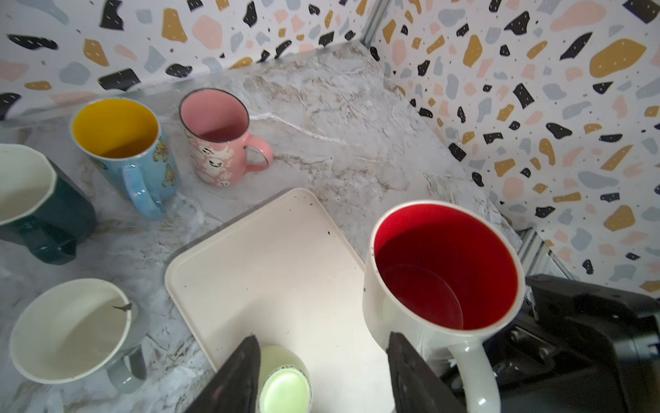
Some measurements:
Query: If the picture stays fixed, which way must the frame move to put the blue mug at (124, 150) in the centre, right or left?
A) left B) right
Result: A
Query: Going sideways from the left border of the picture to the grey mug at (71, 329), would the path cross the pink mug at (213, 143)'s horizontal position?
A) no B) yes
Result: A
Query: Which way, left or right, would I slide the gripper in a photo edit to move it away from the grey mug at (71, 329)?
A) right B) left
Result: A
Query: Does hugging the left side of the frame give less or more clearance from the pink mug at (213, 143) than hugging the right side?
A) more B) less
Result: B
